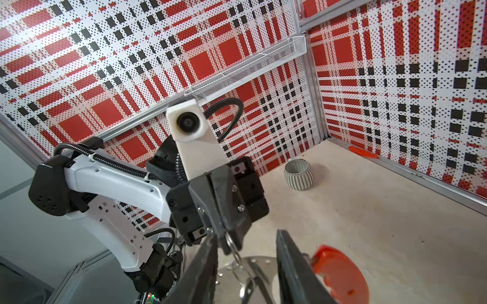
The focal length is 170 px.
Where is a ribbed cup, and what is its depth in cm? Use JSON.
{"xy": [296, 183], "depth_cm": 58.4}
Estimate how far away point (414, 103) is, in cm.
44.3
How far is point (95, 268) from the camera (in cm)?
71.7
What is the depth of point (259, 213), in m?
0.196
